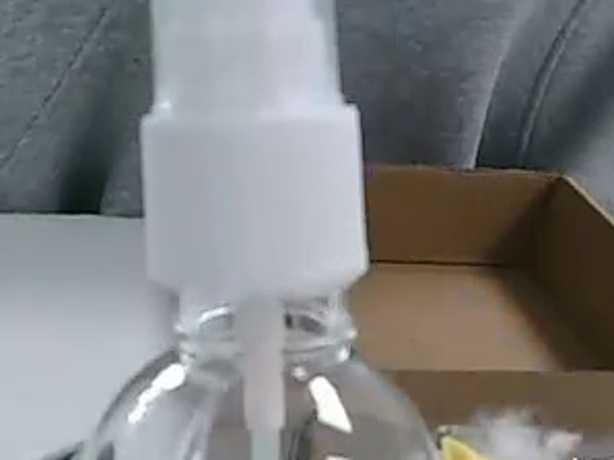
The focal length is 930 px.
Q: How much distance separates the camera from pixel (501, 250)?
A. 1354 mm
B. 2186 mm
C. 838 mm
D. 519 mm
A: D. 519 mm
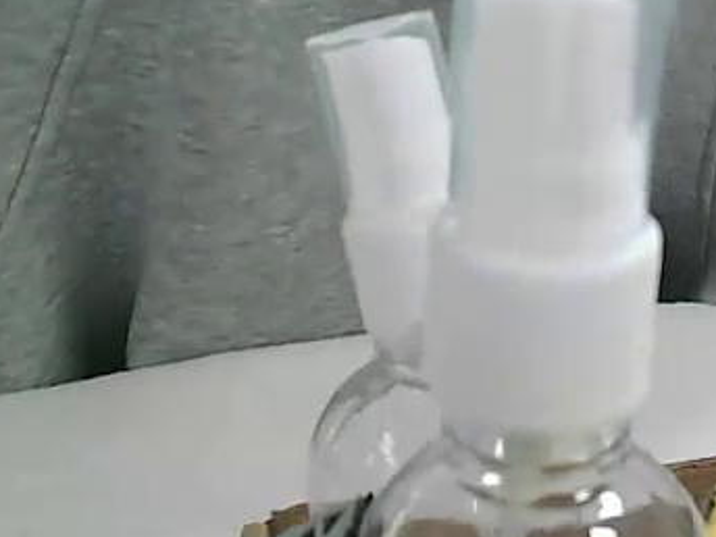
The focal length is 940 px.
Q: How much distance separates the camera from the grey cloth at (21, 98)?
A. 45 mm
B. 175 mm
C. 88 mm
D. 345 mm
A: D. 345 mm
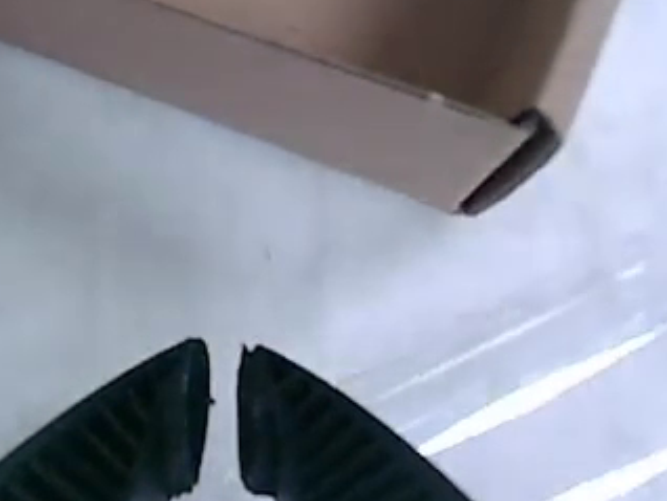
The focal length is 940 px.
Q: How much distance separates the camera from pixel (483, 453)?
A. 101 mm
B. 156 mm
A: B. 156 mm
